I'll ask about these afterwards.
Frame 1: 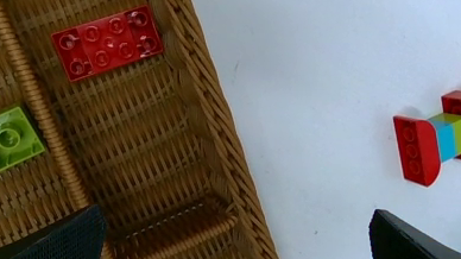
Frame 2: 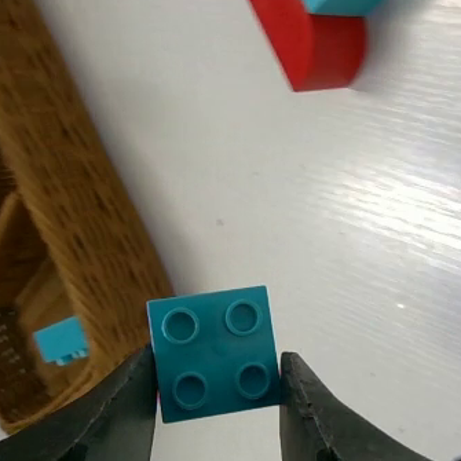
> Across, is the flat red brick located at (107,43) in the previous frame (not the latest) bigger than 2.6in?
no
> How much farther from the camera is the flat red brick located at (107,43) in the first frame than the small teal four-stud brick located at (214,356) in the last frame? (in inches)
6.2
